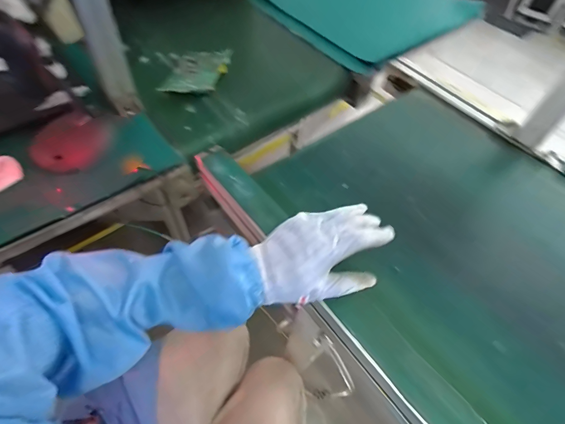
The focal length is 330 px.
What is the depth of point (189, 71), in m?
0.611
